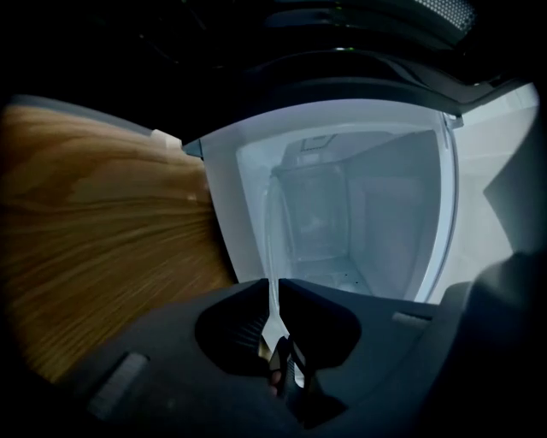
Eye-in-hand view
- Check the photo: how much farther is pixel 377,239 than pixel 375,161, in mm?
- ~35 mm.
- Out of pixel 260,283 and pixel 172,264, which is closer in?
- Pixel 172,264.
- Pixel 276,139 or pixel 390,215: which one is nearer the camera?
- Pixel 276,139.
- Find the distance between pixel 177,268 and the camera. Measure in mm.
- ~78 mm.
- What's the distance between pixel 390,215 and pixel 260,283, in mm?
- ~225 mm.
